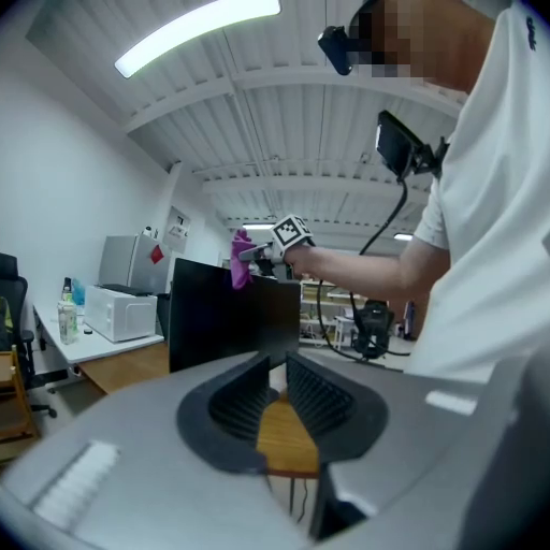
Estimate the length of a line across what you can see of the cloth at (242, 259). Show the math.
Actual size ≈ 17.0 cm
Edges: (240, 289), (244, 230)
Size in pixels = sqrt((244 - 240)^2 + (289 - 230)^2) = 59 px
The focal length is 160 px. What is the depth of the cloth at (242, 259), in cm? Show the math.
Distance = focal length * actual size / size in pixels = 160 * 17.0 / 59 = 46.1 cm
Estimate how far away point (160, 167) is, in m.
1.697
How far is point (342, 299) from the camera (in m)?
2.954
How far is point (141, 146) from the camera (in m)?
1.329
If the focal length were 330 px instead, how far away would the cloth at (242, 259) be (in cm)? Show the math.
Distance = focal length * actual size / size in pixels = 330 * 17.0 / 59 = 95.1 cm
